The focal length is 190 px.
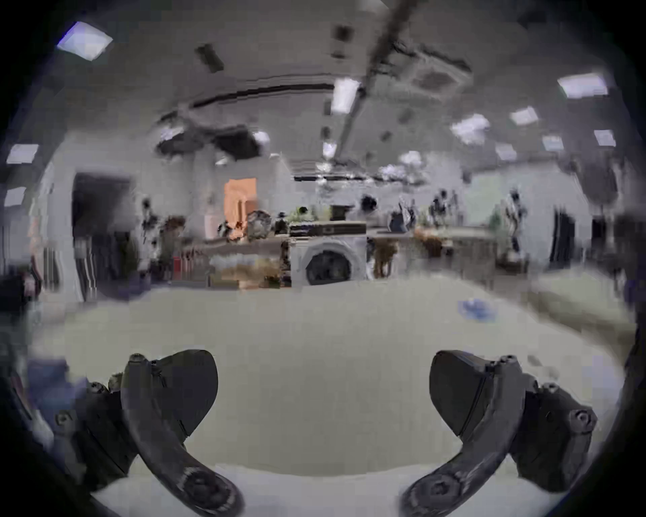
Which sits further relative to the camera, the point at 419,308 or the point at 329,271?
the point at 329,271

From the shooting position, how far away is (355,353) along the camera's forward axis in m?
0.428

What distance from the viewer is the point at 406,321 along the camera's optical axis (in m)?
0.545

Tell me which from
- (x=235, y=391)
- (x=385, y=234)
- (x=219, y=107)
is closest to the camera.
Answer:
(x=235, y=391)

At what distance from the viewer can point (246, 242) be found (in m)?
1.486

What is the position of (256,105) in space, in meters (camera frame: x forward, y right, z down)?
(5.160, -2.395, -5.505)

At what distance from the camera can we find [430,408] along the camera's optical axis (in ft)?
0.778

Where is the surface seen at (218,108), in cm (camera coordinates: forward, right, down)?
(464.6, -363.7, -523.7)

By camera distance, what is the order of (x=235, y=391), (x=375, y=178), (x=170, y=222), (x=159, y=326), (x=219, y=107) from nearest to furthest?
(x=235, y=391), (x=159, y=326), (x=170, y=222), (x=219, y=107), (x=375, y=178)

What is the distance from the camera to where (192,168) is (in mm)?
4899

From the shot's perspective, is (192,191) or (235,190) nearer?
(192,191)

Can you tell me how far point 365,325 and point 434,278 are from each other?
1.875 ft

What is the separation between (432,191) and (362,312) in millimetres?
6796

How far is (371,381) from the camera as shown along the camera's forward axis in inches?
13.21

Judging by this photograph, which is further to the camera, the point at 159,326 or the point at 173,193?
the point at 173,193

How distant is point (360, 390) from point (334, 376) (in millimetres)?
68

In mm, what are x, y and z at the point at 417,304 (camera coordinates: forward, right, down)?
(651, 355, 171)

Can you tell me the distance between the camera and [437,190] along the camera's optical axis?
5.582 metres

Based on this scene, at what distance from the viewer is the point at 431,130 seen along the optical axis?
5.151 metres

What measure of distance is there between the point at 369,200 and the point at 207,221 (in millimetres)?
5343

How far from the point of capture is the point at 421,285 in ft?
2.695

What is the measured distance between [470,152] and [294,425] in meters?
8.724

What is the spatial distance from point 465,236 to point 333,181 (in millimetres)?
7051
